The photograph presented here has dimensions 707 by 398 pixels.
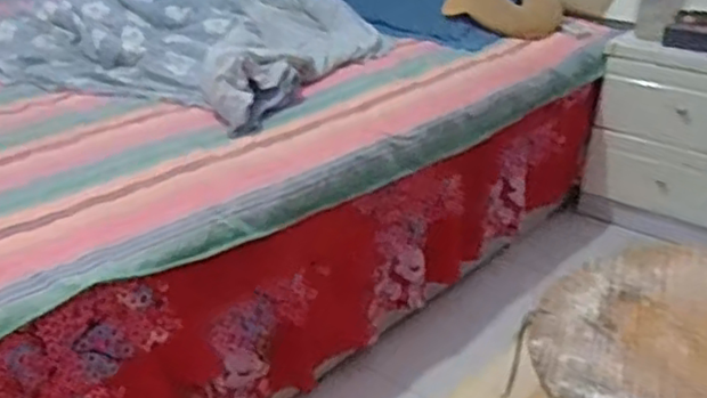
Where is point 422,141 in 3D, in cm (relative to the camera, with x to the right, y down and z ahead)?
(13.6, -11.1, 153.1)

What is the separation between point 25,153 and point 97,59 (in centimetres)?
42.6

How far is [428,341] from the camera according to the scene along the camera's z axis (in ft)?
5.45

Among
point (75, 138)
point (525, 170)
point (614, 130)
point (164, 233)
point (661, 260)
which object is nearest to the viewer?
point (661, 260)

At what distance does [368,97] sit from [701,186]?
37.28 inches

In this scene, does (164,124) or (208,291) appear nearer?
(208,291)

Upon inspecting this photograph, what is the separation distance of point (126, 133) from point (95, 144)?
0.212 feet

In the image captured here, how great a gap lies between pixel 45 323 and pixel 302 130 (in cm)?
65.0

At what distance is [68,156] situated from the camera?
130.9 centimetres

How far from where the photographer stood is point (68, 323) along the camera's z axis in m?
0.97

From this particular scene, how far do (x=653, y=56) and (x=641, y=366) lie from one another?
157.6cm

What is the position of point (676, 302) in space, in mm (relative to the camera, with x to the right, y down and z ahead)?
(270, 88, 631)

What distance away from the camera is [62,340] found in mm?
965

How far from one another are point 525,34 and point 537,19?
56 mm

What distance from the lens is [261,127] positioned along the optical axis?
4.742 ft

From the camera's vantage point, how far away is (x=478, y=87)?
166.9 cm

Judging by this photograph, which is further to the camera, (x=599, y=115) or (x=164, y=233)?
(x=599, y=115)

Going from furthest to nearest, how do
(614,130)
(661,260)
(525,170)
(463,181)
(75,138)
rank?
(614,130) > (525,170) > (463,181) > (75,138) > (661,260)

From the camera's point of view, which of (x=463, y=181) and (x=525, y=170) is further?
(x=525, y=170)

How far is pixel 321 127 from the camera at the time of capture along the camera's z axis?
145.7 centimetres

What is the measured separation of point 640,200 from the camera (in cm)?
207.4

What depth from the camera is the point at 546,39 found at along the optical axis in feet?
6.56

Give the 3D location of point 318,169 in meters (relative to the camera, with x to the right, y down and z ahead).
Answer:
(-0.062, -0.049, 1.305)
